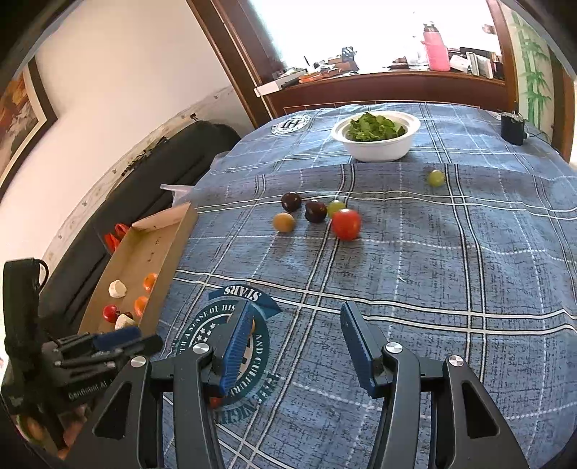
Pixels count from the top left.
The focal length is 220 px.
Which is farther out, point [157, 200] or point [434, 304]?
point [157, 200]
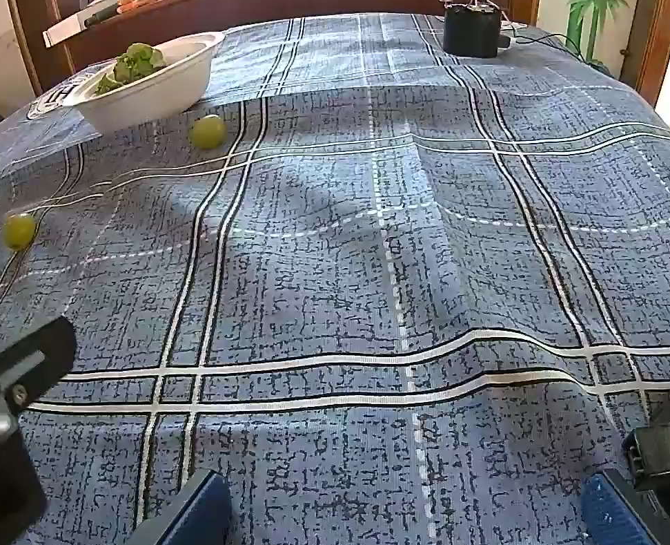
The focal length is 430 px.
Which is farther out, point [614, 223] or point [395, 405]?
point [614, 223]
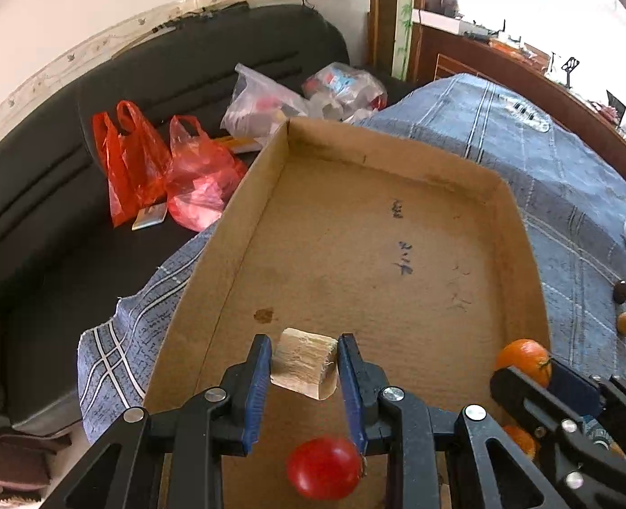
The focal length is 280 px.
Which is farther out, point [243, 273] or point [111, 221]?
point [111, 221]
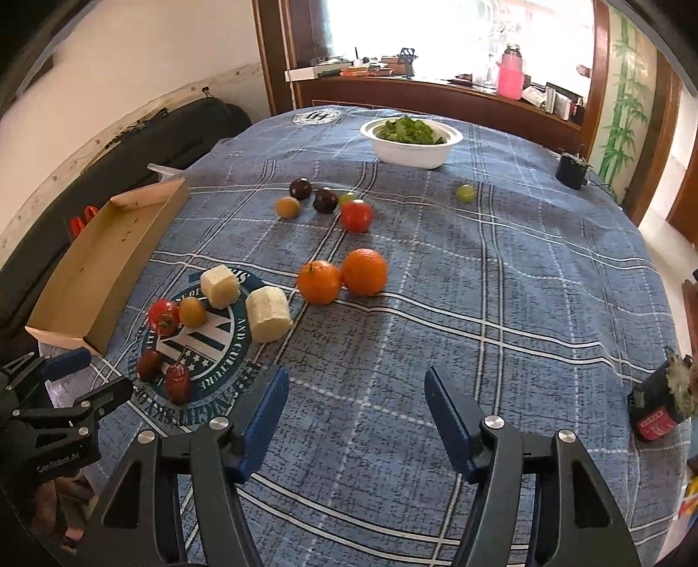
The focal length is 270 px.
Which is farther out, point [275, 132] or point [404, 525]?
point [275, 132]
